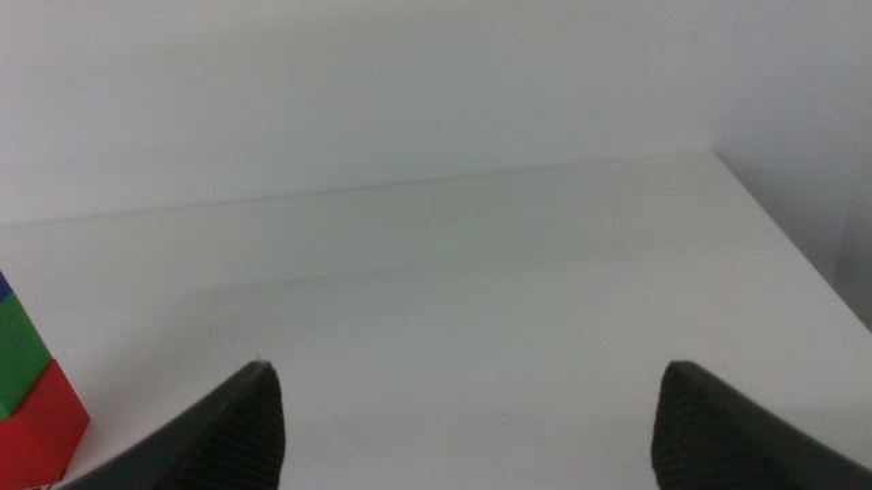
<question>How far does the hand need to go straight ahead to be even with the red cube located at (x=40, y=422)? [cm]</question>
<answer>18.6cm.</answer>
<question>Lateral offset, tool tip to the red cube located at (x=40, y=422)? [cm]</question>
<answer>22.7cm to the left.</answer>
